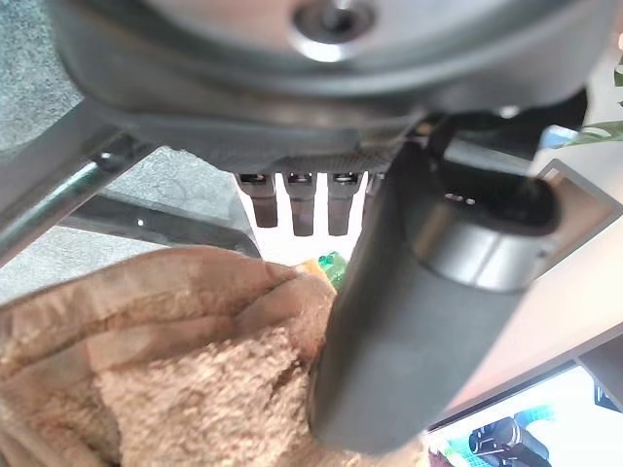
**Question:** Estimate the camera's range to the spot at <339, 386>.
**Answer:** 76mm.

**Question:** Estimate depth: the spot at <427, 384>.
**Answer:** 67mm.

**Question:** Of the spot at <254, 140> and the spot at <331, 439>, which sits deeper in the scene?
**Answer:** The spot at <331, 439>.

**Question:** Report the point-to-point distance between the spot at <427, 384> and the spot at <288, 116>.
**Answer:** 64mm.

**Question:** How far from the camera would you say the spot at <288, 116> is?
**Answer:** 54mm.

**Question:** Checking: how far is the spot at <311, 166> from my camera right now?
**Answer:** 84mm.

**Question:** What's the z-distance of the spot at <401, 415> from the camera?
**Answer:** 75mm.

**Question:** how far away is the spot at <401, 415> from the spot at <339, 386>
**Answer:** 17mm.

